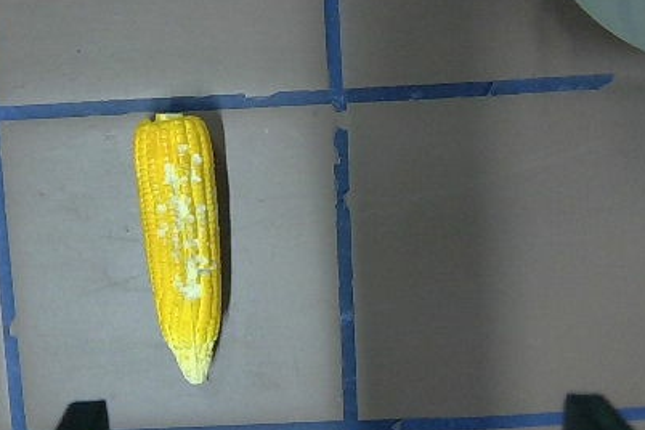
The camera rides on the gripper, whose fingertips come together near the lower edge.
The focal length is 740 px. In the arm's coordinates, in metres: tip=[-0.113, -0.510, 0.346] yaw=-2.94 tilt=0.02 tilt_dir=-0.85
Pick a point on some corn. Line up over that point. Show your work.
Corn: at (174, 154)
Where the gripper would land: (300, 185)
Gap right in the image ≈ -0.078 m
Gap up in the image ≈ 0.027 m
Image right, in the arm's axes = (cos(yaw), sin(yaw)) = (cos(-2.94), sin(-2.94)) = (-0.980, -0.200)
Image up, in the arm's axes = (-sin(yaw), cos(yaw)) = (0.200, -0.980)
Move = gap right · image right + gap up · image up = -0.078 · (-0.980, -0.200) + 0.027 · (0.200, -0.980) = (0.082, -0.011) m
Target = tip + move = (-0.113, -0.510) + (0.082, -0.011) = (-0.031, -0.521) m
Distance to move = √(0.082² + (-0.011)²) = 0.083 m
Lined up before the move (within 0.02 m)? 0.083 ≥ 0.02, so no
